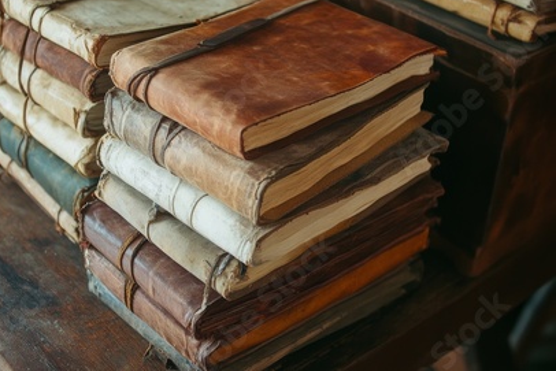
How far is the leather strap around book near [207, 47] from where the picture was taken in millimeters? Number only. 884
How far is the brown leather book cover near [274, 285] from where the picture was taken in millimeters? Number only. 872
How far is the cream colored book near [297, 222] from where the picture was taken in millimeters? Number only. 841
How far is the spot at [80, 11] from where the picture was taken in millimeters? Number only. 964
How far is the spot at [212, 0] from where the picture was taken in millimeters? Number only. 1015
